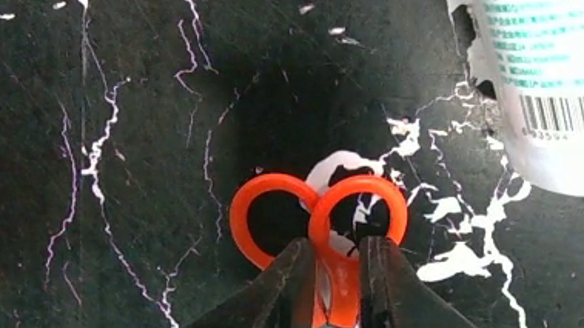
Input: How far is it from the fingertips to the scissors at column 319, row 222 in cm? Number only.
Output: 0.8
